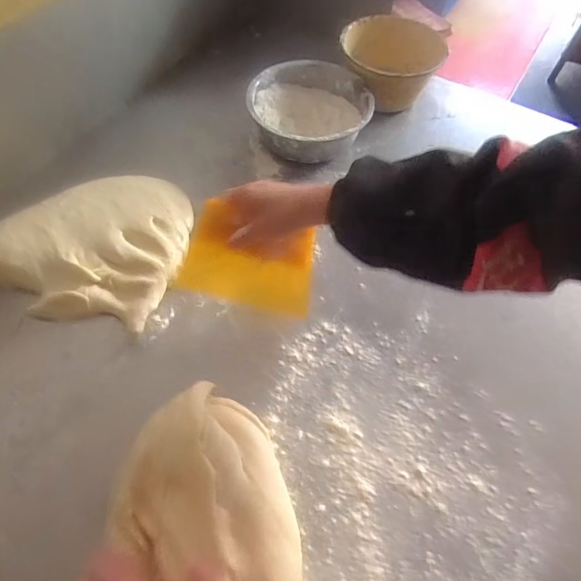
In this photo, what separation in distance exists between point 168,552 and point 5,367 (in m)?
0.28

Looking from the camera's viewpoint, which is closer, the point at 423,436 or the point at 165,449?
the point at 165,449

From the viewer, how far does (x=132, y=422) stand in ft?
1.57

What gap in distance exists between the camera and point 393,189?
0.36m

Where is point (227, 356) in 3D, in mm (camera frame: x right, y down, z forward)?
(-73, 76, 510)

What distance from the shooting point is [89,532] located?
436 mm

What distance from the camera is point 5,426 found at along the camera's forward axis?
457 millimetres

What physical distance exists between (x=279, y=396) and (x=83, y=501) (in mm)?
223

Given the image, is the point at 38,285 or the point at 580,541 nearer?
the point at 580,541

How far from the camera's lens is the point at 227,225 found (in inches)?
18.48

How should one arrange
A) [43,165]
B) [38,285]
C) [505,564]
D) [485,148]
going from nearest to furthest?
[485,148], [505,564], [38,285], [43,165]

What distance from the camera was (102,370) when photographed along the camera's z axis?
0.49 m

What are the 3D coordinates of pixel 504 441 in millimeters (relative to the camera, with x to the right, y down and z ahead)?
(222, 156, 477)

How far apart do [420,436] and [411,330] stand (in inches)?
4.79

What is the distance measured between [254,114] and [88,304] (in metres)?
0.35

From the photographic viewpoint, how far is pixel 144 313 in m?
0.52

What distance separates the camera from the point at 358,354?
518 mm

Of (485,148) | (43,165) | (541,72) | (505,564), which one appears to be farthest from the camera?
(541,72)

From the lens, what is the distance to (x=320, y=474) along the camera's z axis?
0.45m

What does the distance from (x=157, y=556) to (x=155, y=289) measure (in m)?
0.28

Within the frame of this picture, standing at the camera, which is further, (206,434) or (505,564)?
(505,564)

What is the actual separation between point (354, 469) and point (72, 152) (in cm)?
57.2

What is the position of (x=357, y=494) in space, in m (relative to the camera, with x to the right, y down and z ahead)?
(0.065, 0.199, 0.445)
